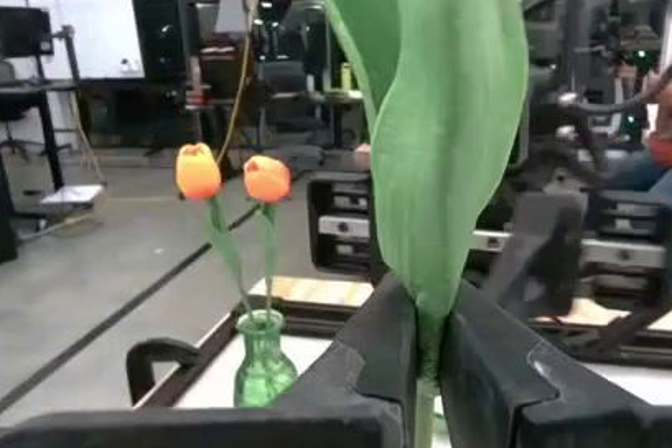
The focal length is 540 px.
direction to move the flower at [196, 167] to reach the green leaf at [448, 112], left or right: right
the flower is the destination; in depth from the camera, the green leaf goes farther
